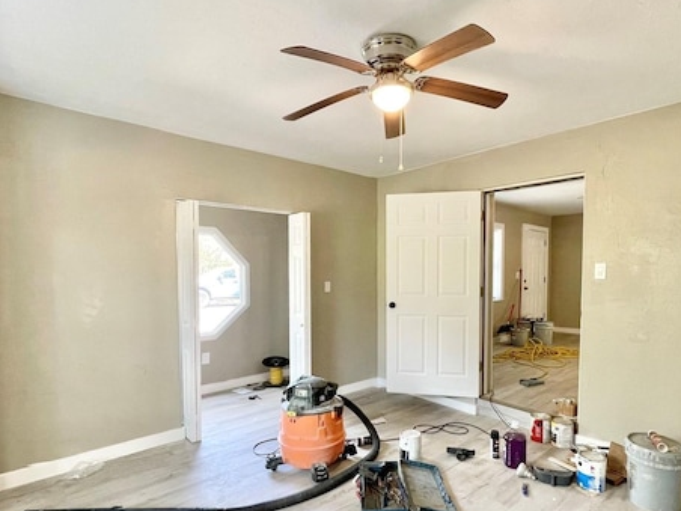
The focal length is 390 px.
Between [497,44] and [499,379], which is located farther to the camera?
[499,379]

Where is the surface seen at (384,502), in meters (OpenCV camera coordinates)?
(0.27, 1.44, 2.13)

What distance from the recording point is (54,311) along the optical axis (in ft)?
9.34

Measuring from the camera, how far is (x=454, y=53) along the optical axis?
5.09ft

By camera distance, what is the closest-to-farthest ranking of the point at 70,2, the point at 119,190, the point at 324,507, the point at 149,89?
the point at 70,2 → the point at 324,507 → the point at 149,89 → the point at 119,190

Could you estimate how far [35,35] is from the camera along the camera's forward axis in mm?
2091

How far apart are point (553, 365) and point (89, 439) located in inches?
206

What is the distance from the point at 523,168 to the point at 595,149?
1.92 ft

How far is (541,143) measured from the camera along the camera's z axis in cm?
315

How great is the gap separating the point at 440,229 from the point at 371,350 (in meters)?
1.70

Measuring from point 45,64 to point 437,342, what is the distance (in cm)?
348

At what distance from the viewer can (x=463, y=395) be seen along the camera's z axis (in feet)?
11.8

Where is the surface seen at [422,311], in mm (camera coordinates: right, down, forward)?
(871, 585, 3880)

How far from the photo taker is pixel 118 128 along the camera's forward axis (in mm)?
3127

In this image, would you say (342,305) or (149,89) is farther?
(342,305)

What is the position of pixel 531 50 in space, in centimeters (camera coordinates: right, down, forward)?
(97, -102, 192)

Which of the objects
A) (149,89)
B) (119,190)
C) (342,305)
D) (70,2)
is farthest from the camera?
(342,305)

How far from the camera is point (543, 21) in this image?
1.70 metres

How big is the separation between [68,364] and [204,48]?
2277 mm

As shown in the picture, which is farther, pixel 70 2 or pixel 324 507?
pixel 324 507

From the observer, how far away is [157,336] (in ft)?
10.5

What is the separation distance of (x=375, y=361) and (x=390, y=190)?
204 cm

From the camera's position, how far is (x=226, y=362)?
15.5 feet
